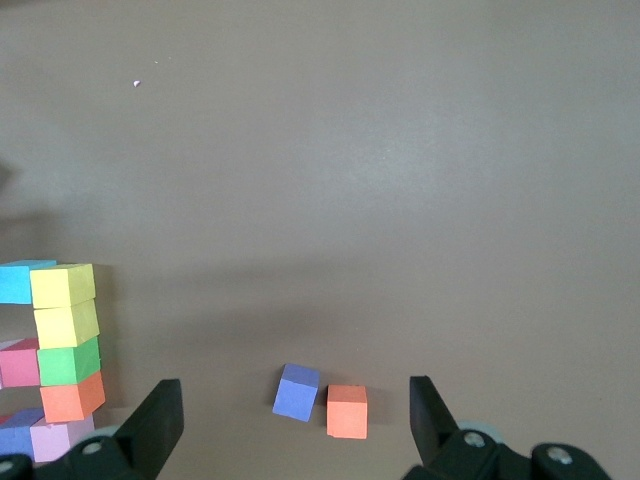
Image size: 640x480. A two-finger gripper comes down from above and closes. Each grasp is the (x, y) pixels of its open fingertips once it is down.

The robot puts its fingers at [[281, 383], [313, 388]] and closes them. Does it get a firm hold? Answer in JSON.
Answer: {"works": false, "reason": "too_narrow"}

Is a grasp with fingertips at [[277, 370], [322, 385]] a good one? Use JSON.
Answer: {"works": true}

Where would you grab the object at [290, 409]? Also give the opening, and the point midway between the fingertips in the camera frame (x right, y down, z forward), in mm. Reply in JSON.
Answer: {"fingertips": [[273, 384], [320, 396]], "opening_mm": 79, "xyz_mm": [-41, 241, 625]}

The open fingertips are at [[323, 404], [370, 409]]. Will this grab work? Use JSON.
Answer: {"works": true}

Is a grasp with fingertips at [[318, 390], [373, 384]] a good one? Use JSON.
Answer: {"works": false, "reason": "slips"}

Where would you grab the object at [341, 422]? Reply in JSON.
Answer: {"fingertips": [[321, 409], [371, 410]]}

